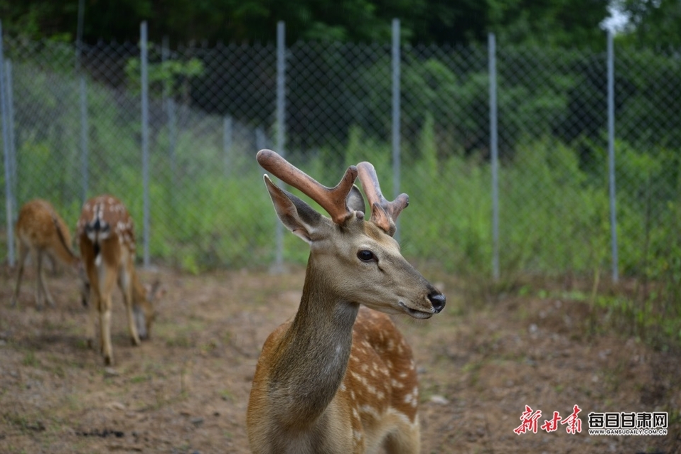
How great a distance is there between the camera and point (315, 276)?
225 inches

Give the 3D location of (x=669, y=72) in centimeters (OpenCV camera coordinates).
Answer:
(408, -191, 1822)

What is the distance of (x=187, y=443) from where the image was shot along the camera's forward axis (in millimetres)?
8453

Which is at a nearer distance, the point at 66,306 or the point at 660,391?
the point at 660,391

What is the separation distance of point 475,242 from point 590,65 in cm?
650

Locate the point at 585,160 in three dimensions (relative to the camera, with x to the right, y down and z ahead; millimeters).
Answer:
(3538, -955, 21265)

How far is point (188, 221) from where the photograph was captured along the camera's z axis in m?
19.6

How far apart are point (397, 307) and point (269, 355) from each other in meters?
0.86

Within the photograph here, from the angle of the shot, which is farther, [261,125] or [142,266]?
[261,125]

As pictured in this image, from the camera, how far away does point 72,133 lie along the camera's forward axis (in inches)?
774

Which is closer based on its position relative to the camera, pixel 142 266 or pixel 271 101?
pixel 142 266

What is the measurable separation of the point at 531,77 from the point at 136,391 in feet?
51.8

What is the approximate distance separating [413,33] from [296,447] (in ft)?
88.2

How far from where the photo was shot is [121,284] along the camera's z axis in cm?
1230

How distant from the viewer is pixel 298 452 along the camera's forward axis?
5.66 meters

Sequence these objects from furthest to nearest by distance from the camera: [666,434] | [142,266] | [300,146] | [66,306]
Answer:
[300,146] → [142,266] → [66,306] → [666,434]

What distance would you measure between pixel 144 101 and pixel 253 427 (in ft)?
39.9

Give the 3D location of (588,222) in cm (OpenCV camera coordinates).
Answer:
(272, -5, 1612)

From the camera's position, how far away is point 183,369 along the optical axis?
10.9 m

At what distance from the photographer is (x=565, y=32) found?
33655mm

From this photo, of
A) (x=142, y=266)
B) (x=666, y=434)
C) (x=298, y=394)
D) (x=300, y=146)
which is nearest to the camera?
(x=298, y=394)

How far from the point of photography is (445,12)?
32030 millimetres

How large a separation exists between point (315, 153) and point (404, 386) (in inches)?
643
